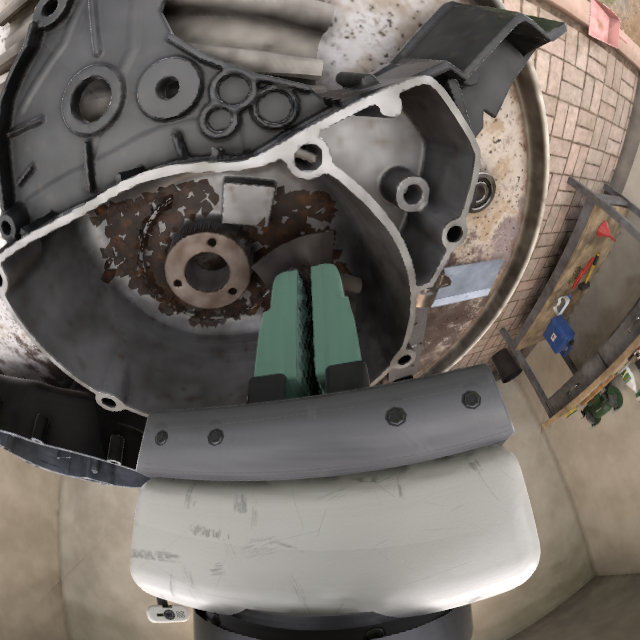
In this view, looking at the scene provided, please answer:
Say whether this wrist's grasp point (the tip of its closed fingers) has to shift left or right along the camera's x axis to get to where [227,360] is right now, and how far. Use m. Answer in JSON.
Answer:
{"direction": "left", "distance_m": 0.055}

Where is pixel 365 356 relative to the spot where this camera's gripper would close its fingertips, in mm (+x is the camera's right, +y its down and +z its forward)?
(27, 28, 25)

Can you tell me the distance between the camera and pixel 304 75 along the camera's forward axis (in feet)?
0.309

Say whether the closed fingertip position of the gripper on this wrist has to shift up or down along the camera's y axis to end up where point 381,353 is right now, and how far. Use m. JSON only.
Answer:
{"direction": "down", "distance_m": 0.026}

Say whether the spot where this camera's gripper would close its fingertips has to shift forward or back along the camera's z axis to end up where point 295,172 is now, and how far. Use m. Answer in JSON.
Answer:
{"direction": "back", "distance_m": 0.056}

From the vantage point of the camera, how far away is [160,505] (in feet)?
0.174

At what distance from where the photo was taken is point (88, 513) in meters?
1.956

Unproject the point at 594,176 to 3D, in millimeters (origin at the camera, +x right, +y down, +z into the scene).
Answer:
(1718, -898, 1098)

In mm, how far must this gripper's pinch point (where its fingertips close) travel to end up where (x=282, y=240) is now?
55

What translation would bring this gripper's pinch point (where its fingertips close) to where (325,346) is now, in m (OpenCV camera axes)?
(0.004, 0.016, -0.045)

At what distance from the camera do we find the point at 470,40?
0.198 ft

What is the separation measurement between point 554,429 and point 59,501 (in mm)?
5458

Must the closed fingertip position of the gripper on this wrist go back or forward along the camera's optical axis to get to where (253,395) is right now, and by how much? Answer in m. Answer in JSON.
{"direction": "back", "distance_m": 0.053}

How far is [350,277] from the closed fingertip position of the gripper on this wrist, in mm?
19

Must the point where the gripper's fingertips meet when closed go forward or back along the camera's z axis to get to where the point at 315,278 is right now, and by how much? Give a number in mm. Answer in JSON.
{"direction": "back", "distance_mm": 20}

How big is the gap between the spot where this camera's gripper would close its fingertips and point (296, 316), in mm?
33

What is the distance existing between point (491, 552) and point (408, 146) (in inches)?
5.32

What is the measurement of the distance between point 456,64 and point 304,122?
2.33 inches

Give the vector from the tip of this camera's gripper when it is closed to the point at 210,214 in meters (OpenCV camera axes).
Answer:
(-0.057, -0.049, 0.015)

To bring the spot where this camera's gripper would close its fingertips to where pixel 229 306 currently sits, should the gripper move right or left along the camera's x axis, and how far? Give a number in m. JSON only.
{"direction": "left", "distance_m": 0.057}
